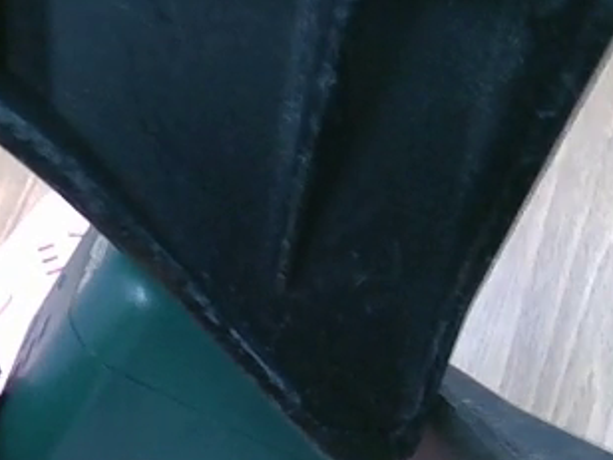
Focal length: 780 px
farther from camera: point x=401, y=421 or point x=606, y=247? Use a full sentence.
Measured from the camera, the farther of point x=401, y=421 and point x=606, y=247 is point x=606, y=247.
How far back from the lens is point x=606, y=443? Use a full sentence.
From the lens, point x=606, y=443 is about 30.2 centimetres away.
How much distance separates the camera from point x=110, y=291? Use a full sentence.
Point x=110, y=291 lies at roughly 10.4 centimetres from the camera.
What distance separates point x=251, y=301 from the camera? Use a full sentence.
The camera sees point x=251, y=301 at a depth of 9.6 centimetres.
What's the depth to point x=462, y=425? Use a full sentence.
The z-distance from the camera to point x=462, y=425 is 10.9 centimetres.
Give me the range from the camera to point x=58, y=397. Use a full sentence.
Point x=58, y=397 has a depth from the camera of 11.0 centimetres.
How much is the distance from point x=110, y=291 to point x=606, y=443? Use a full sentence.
The 3D distance between point x=110, y=291 and point x=606, y=443 comes to 25.3 centimetres.
